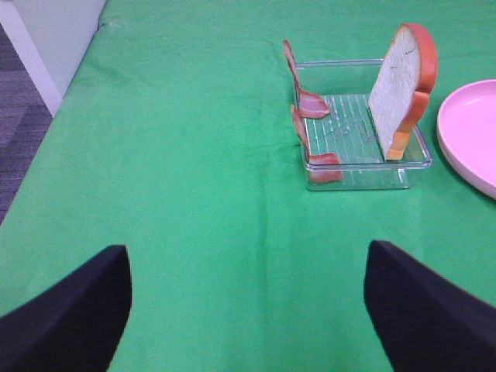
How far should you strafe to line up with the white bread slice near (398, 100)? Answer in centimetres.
Right 17.5 cm.
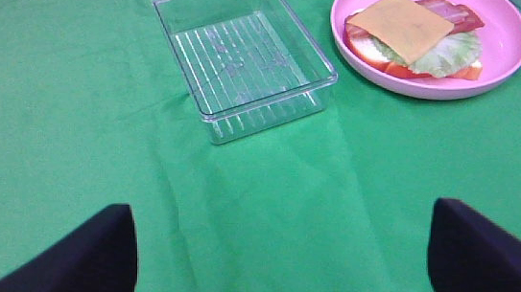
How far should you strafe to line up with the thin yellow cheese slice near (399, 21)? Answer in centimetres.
Right 13.3 cm.
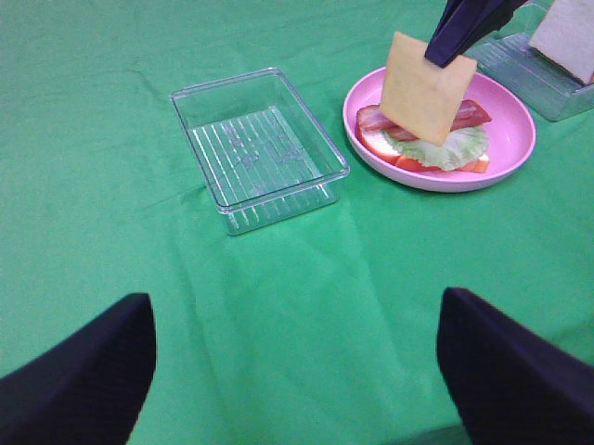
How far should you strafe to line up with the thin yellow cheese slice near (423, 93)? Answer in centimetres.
Right 12.6 cm.
